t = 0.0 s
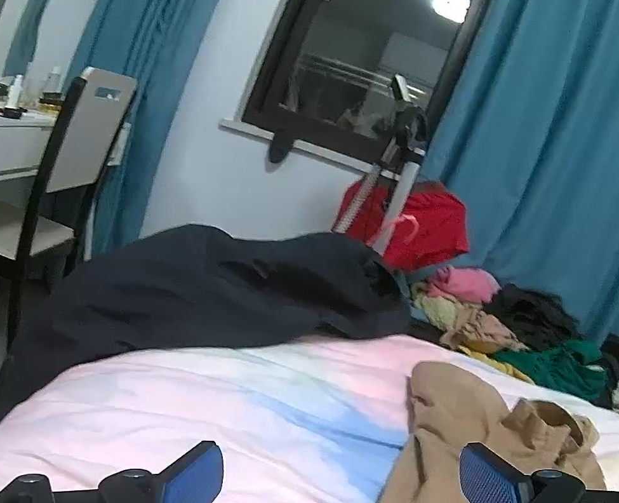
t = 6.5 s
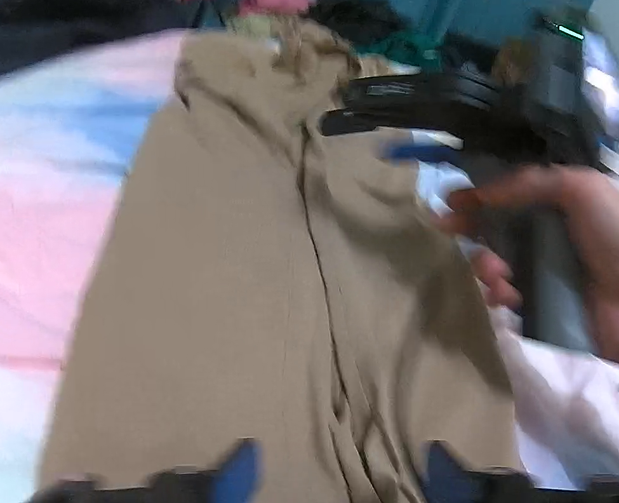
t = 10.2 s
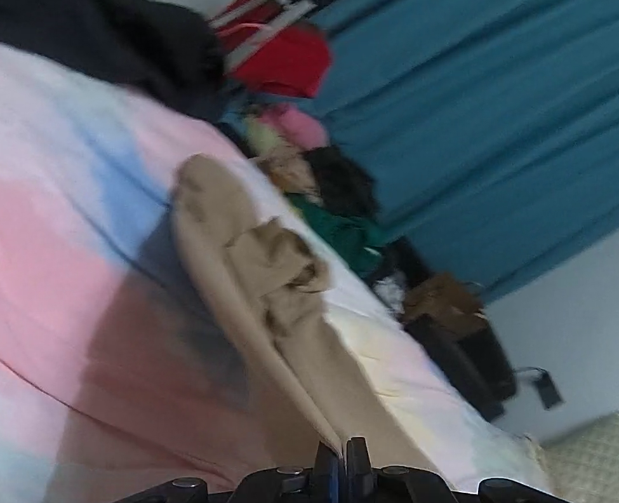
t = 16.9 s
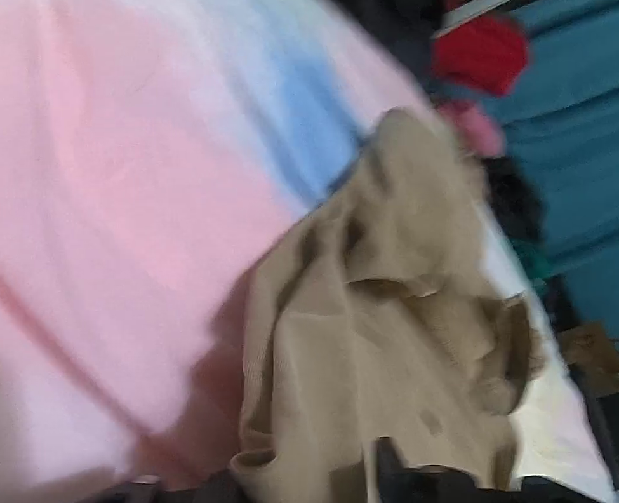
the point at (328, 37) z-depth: 15.7 in.
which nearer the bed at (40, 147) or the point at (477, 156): The bed at (40, 147).
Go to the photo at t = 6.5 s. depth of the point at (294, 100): 17.6 in.
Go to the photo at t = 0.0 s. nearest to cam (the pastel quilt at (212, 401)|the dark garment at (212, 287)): The pastel quilt.
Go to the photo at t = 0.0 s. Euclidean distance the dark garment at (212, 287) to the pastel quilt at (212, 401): 5.9 in.
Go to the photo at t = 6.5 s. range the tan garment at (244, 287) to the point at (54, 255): 4.7 in.
